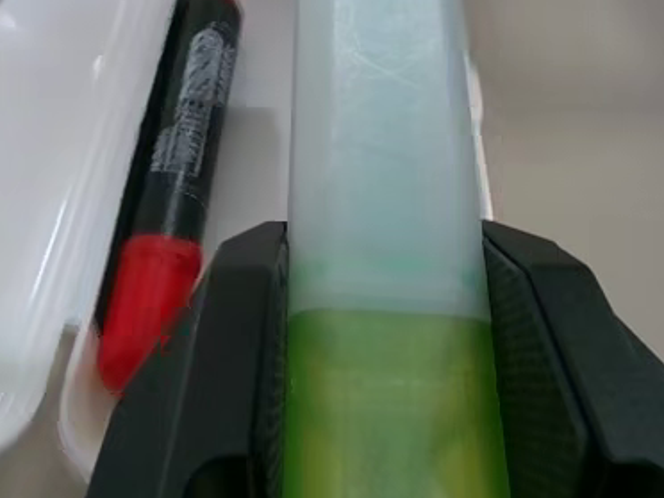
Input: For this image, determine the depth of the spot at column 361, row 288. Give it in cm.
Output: 8.4 cm, roughly.
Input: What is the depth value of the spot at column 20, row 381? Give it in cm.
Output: It's about 15.5 cm away.
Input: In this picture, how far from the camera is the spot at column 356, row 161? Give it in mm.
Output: Roughly 93 mm from the viewpoint.
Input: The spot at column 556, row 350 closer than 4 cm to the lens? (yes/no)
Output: no
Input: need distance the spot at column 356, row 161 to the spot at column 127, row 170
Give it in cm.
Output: Estimated: 11.8 cm.
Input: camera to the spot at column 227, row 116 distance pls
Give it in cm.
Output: The spot at column 227, row 116 sits about 20.8 cm away.
